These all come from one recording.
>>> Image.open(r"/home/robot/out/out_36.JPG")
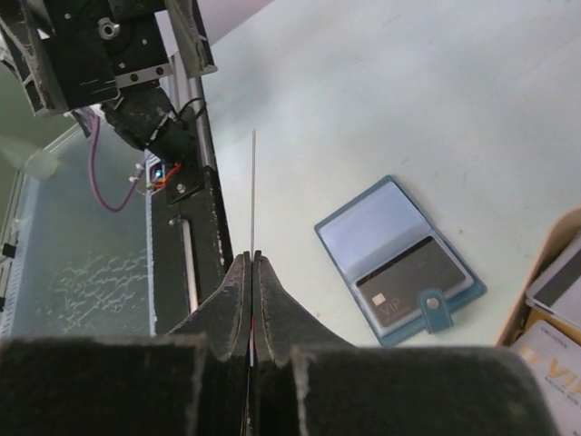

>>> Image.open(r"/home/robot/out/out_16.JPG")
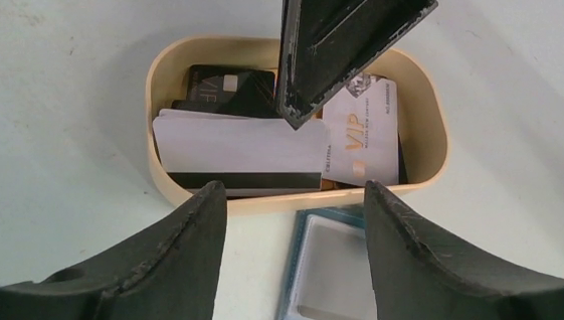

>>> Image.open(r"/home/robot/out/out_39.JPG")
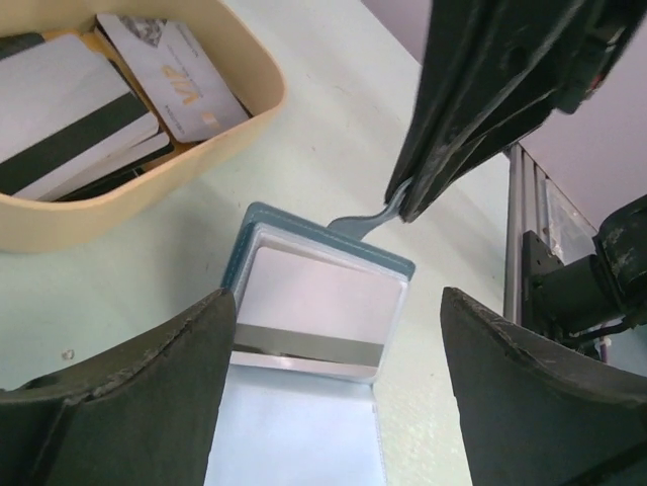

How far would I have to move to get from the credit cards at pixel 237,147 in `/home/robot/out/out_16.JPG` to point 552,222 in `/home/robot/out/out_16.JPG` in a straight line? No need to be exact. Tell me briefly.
Best guess: 11 in.
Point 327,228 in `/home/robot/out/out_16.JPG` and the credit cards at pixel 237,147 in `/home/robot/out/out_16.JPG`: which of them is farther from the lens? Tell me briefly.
Point 327,228 in `/home/robot/out/out_16.JPG` lies farther out.
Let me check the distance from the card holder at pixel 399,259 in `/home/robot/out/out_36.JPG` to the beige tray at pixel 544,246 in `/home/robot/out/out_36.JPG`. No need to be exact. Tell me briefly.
I'd say 5 in.
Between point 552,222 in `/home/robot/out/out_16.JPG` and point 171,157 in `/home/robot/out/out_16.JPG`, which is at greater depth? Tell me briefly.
Point 552,222 in `/home/robot/out/out_16.JPG` is farther.
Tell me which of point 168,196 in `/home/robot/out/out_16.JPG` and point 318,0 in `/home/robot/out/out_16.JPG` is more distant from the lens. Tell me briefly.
Point 168,196 in `/home/robot/out/out_16.JPG`, by depth.
